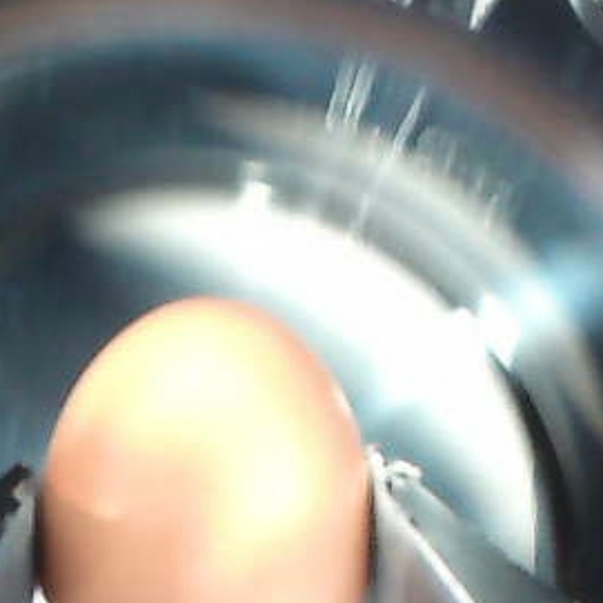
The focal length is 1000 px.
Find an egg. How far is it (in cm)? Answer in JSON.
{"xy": [208, 517], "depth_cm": 10.9}
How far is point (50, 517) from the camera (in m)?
0.12
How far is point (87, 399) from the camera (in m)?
0.12
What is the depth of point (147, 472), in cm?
11.2
